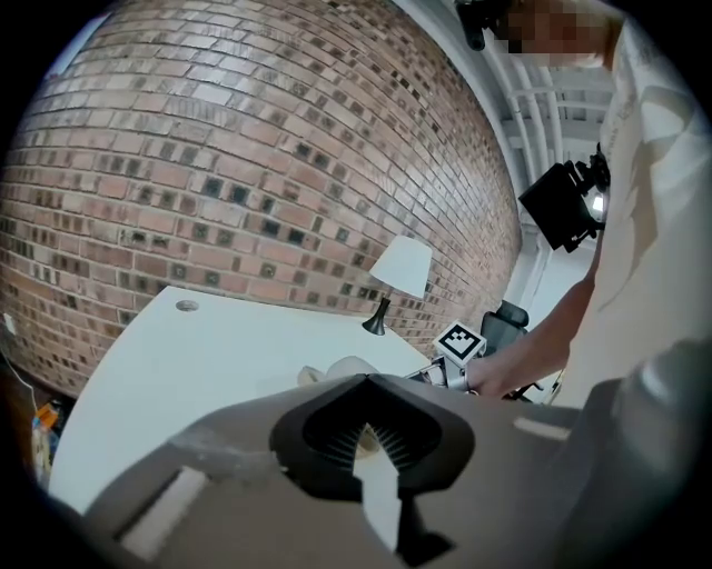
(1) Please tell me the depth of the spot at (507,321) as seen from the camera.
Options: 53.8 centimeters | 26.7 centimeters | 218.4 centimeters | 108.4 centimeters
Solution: 108.4 centimeters
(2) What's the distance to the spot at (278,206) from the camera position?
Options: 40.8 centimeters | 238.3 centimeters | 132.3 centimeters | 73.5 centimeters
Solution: 40.8 centimeters
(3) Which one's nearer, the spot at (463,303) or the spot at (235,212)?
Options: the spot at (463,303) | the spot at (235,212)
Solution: the spot at (235,212)
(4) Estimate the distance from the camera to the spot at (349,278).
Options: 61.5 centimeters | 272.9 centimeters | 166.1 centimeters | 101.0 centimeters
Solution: 61.5 centimeters
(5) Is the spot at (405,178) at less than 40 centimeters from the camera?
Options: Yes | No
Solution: No
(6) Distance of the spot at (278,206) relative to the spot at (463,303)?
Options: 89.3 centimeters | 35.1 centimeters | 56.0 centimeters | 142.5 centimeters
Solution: 142.5 centimeters
